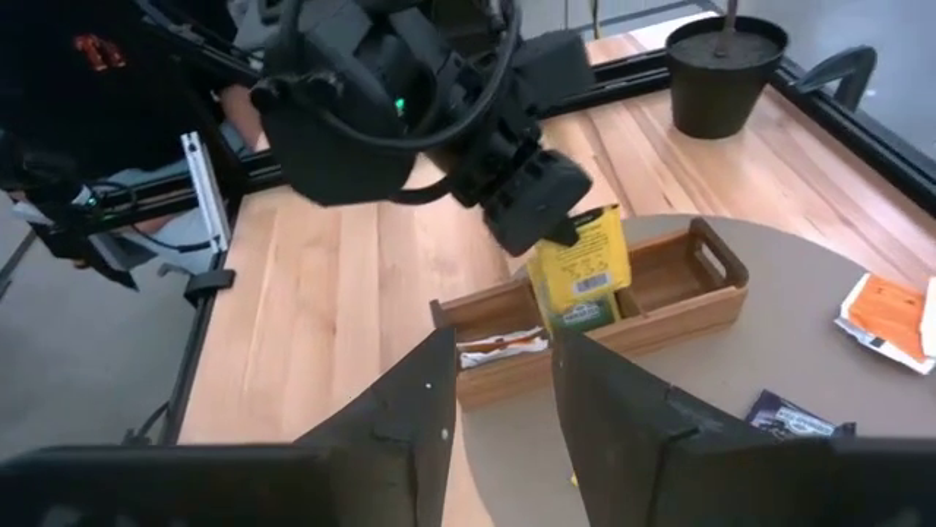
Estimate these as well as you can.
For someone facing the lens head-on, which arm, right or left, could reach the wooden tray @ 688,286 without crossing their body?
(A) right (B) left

B

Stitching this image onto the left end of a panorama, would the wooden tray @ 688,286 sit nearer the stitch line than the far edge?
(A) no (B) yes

B

